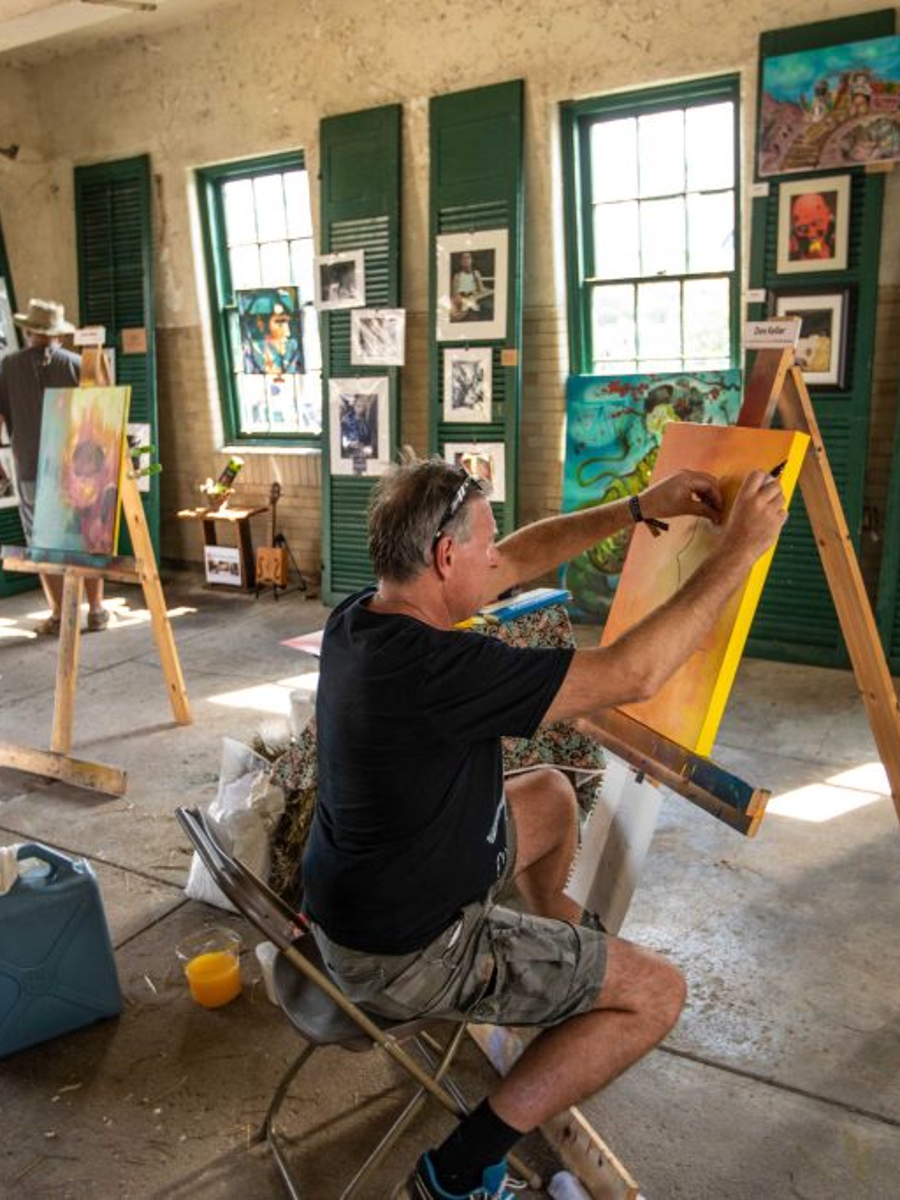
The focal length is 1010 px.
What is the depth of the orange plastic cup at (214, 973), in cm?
285.7
